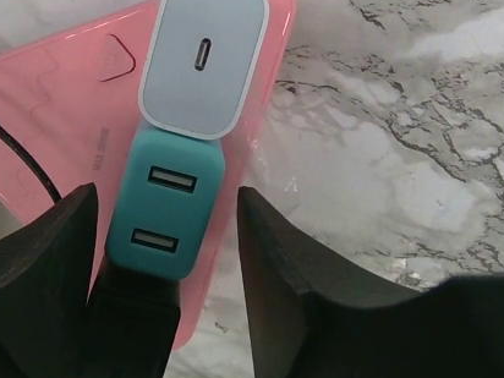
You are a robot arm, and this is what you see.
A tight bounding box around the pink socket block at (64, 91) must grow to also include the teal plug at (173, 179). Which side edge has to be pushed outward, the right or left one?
right
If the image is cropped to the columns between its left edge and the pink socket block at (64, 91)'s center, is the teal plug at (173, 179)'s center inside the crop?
no
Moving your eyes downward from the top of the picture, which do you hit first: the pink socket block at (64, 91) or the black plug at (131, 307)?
the pink socket block
